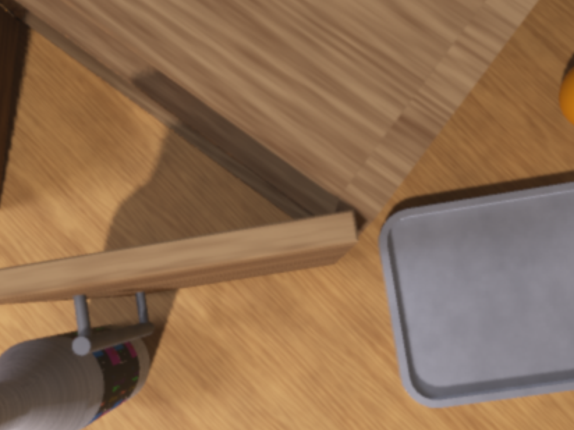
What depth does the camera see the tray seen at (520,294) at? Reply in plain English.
The tray seen at (520,294) sits about 0.66 m away.

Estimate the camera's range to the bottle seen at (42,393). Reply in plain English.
It's 0.44 m away.

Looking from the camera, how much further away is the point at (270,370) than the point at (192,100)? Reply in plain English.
Depth difference is 0.17 m.

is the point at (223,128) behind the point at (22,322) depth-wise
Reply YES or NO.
NO

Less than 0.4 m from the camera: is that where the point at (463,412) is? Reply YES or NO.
NO

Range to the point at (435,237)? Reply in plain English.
Roughly 0.66 m from the viewpoint.

